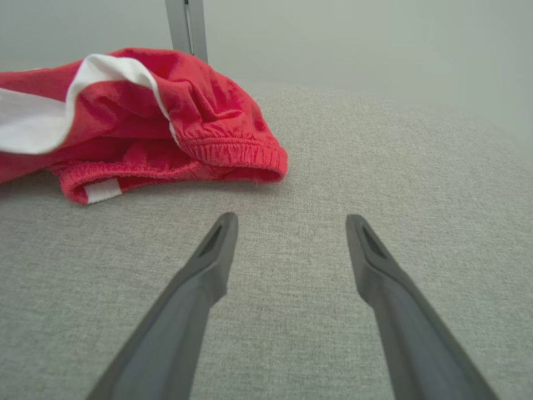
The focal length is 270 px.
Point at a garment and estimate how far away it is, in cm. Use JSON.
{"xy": [147, 111], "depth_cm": 16.0}
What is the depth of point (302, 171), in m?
0.218
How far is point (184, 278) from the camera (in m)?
0.076
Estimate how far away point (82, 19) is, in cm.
56.9
